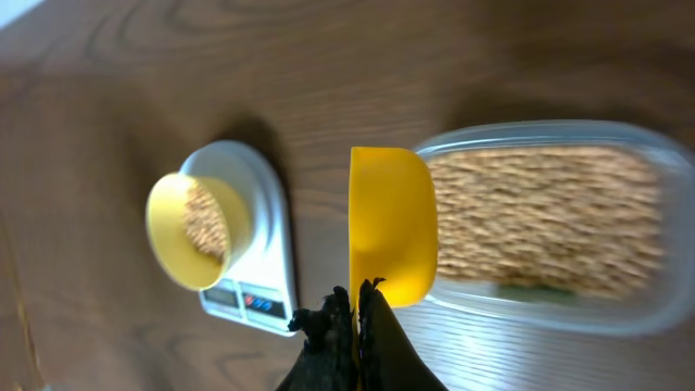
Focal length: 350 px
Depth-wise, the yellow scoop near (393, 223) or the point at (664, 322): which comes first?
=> That would be the yellow scoop near (393, 223).
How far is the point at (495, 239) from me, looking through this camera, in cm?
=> Looks like 23.7 cm.
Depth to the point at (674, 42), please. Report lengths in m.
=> 0.213 m or so.
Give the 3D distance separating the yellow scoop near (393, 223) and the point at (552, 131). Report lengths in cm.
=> roughly 13.7 cm
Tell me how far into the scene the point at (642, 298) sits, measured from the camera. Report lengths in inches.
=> About 7.6 in from the camera.
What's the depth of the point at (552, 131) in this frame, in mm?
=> 196 mm or so.
